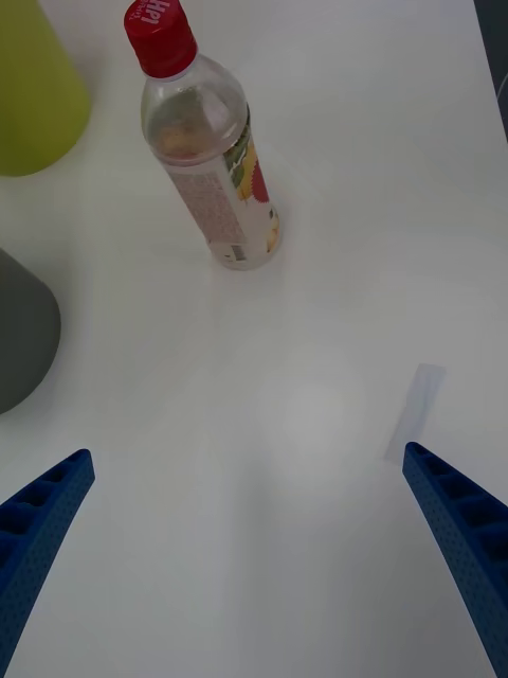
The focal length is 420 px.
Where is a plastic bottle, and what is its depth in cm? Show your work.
Pixel: (206, 168)
Edges: (149, 146), (249, 119)
Apparent size = √((249 − 149)² + (146 − 119)²) = 104 px
Actual size ≈ 6.3 cm
Depth = focal length × actual size / apparent size = 420 × 6.3 / 104 = 25.4 cm
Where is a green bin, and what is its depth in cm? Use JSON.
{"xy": [34, 90], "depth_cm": 40.7}
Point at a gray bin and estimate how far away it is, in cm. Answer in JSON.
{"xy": [23, 334], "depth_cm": 35.1}
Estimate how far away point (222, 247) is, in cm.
34.8
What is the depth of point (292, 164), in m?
0.404
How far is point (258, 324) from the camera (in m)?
0.365
